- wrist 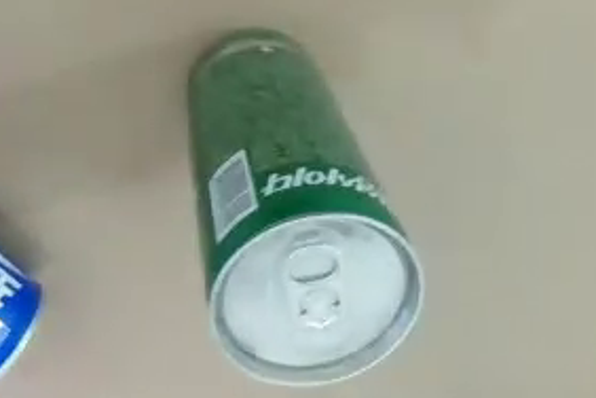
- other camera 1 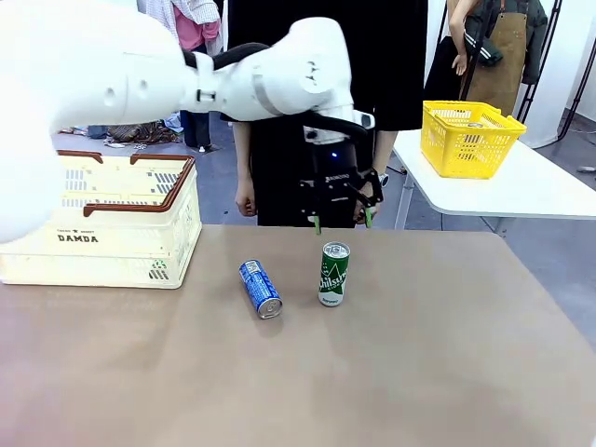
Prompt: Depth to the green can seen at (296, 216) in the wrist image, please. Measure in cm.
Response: 16.8 cm.

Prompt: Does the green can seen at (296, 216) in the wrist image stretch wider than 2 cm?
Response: Yes.

